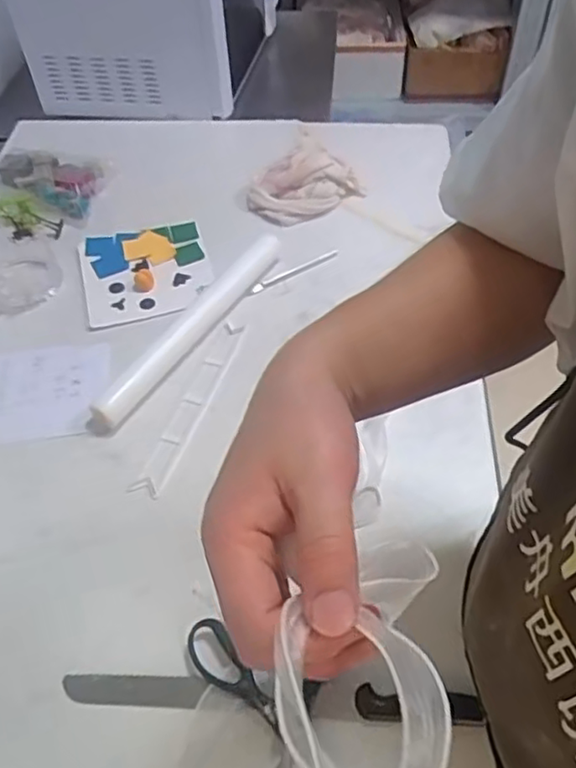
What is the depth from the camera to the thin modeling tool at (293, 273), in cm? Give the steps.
Edges: (250, 290), (338, 251)
Physical size across the line of sight ≈ 12.7 cm
Size in pixels = √((338 - 250)² + (290 - 251)²) = 96 px
Focal length ≈ 670 px
Depth = focal length × physical size / size in pixels = 670 × 12.7 / 96 = 88.6 cm
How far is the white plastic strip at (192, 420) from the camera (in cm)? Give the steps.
Edges: (239, 326), (144, 490)
Physical size across the line of sight ≈ 21.4 cm
Size in pixels = √((239 - 144)² + (490 - 326)²) = 190 px
Depth = focal length × physical size / size in pixels = 670 × 21.4 / 190 = 75.5 cm
